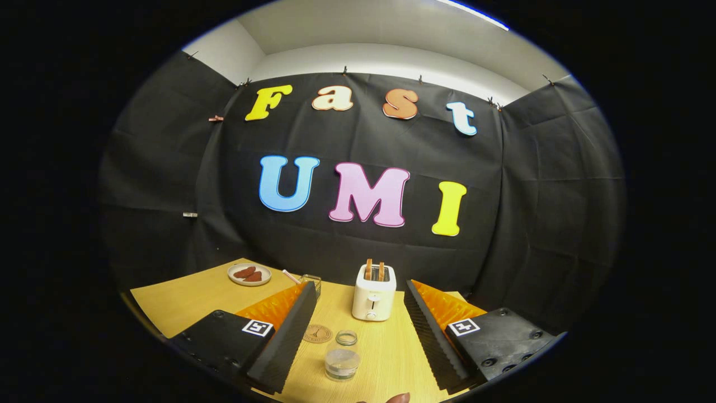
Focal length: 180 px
point x=272, y=282 camera distance: 25 inches
point x=502, y=298 distance from viewpoint: 26 inches
point x=329, y=287 / point x=272, y=282 distance: 10 inches
point x=401, y=253 camera range: 32 inches
